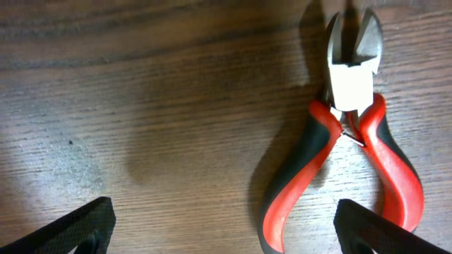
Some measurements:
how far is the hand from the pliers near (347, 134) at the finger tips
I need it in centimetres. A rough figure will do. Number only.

6

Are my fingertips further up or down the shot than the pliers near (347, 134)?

down

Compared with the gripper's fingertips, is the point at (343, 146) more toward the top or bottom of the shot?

top

